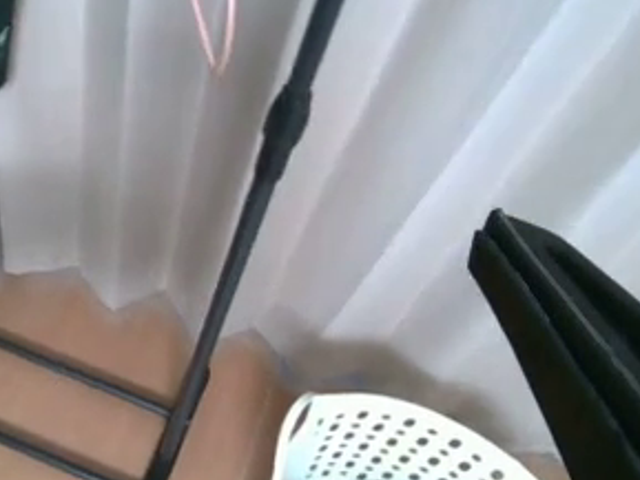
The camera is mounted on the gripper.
Between the spot at pixel (638, 158) and the spot at pixel (362, 275), the one more in the foreground is the spot at pixel (638, 158).
Between the spot at pixel (481, 27) and the spot at pixel (12, 78), the one more in the foreground is the spot at pixel (481, 27).
Between the spot at pixel (362, 222) and the spot at pixel (295, 339), the one more in the foreground is the spot at pixel (362, 222).
The range from the camera to the spot at pixel (187, 162) is 108.0 cm.
Going straight from the spot at pixel (362, 275) to the spot at pixel (481, 27) covers 42.2 cm.
A string stretched from the spot at pixel (12, 78) to the spot at pixel (362, 222) would measure 52.9 cm.
The estimated distance from the spot at pixel (187, 162) to the spot at pixel (638, 158) is 57.8 cm.
